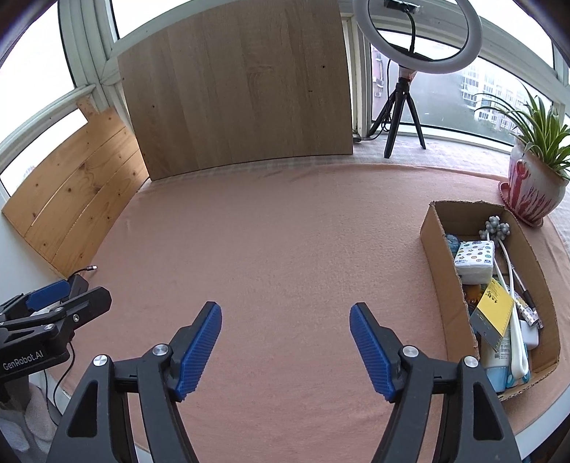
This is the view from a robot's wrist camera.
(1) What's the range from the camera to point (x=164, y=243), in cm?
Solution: The depth is 36.8 centimeters.
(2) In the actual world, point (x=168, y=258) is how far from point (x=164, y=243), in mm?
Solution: Roughly 40 millimeters in a straight line.
